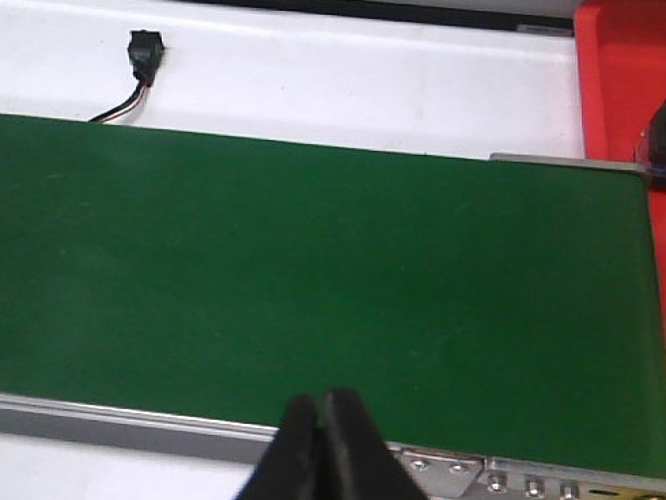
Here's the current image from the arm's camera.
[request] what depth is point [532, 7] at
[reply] 46.8 cm
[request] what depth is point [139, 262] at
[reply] 30.8 cm
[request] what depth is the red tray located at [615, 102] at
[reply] 44.2 cm
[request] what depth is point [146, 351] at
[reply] 28.7 cm
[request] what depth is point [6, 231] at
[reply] 31.6 cm
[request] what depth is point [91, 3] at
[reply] 49.5 cm
